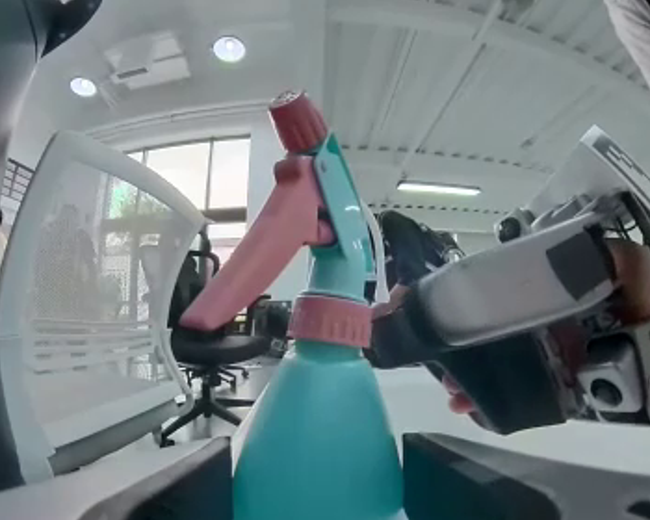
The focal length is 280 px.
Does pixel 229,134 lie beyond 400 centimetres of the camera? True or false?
true

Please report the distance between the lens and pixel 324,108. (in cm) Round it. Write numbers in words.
two hundred seventy-three centimetres

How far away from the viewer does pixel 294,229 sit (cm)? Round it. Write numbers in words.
ten centimetres

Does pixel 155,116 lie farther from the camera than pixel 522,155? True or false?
true

